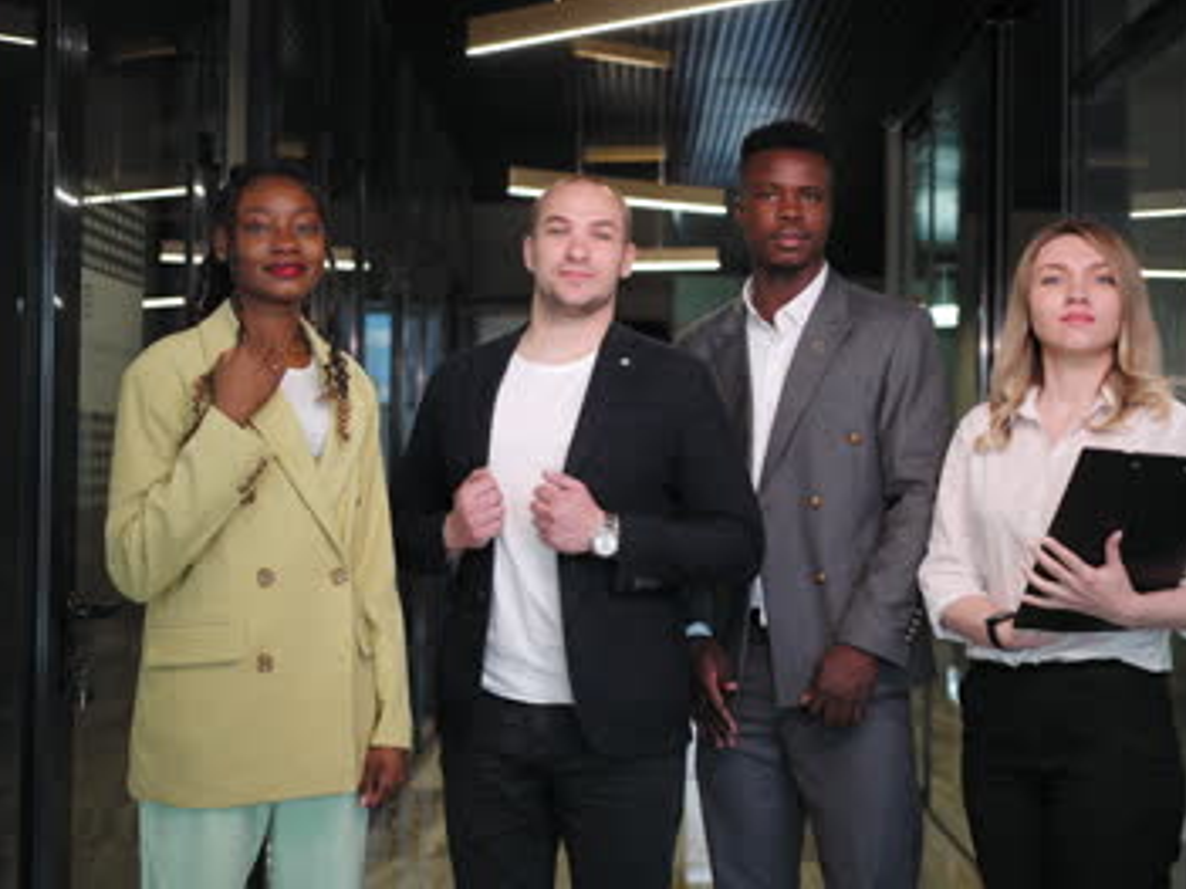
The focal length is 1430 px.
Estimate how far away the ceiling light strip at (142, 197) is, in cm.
292.6
